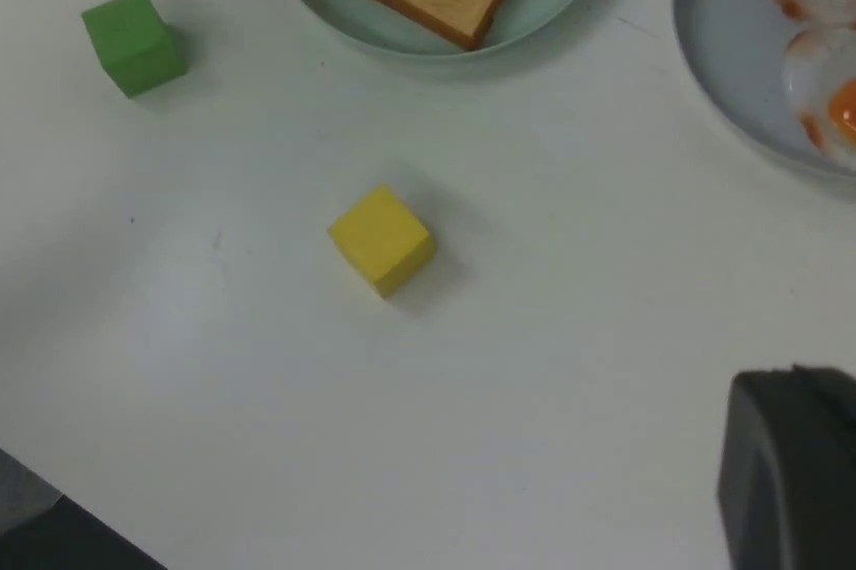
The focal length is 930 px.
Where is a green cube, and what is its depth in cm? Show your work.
Location: (135, 45)
Edge pixels: (99, 58), (167, 28)
Apparent size = √((167 − 99)² + (58 − 28)²) = 74 px
Physical size ≈ 3.7 cm
Depth = focal length × physical size / apparent size = 930 × 3.7 / 74 = 46.5 cm
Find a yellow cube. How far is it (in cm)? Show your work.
Location: (383, 238)
Edge pixels: (352, 207), (413, 273)
Apparent size = √((413 − 352)² + (273 − 207)²) = 90 px
Physical size ≈ 4.3 cm
Depth = focal length × physical size / apparent size = 930 × 4.3 / 90 = 44.4 cm
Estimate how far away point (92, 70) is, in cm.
51.0
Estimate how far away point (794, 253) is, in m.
0.446
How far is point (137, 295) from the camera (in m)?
0.467
